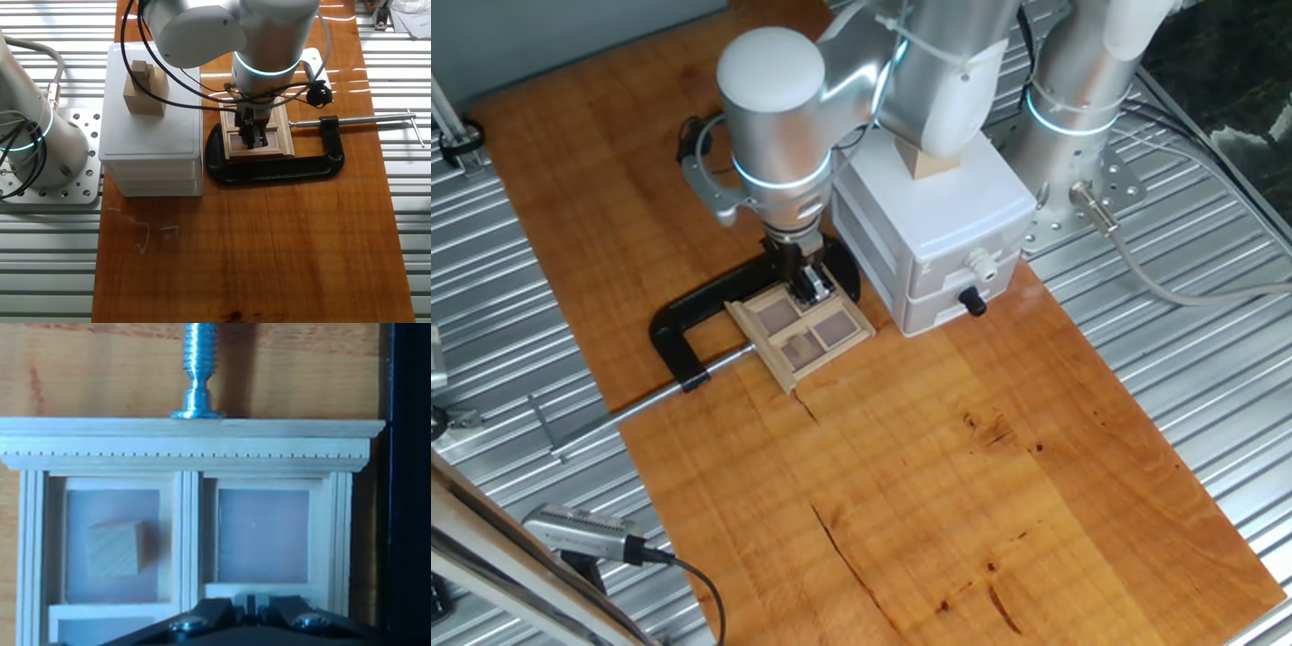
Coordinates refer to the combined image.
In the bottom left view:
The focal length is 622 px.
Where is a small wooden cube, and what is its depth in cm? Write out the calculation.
Location: (115, 552)
Endpoints: (115, 523), (115, 577)
Apparent size = 577 − 523 = 54 px
Real size ≈ 2.2 cm
Distance from the camera = focal length × real size ÷ apparent size = 622 × 2.2 ÷ 54 = 25.3 cm
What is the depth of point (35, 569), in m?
0.26
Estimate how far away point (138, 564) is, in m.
0.25
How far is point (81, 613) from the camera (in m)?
0.26
